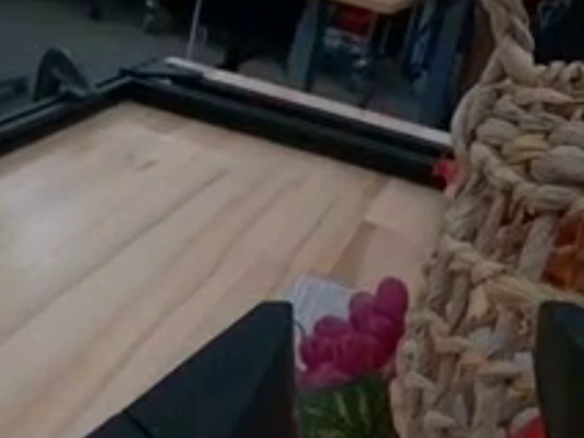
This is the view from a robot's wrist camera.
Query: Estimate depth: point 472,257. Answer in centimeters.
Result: about 22.8 centimeters
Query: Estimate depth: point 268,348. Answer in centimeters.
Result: about 9.0 centimeters
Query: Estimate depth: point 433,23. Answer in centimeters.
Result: about 312.4 centimeters
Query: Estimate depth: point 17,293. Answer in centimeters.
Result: about 47.8 centimeters
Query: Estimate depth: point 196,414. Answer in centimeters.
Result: about 7.4 centimeters
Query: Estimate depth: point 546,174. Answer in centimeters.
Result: about 21.5 centimeters
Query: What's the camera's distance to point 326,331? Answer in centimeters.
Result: about 40.0 centimeters
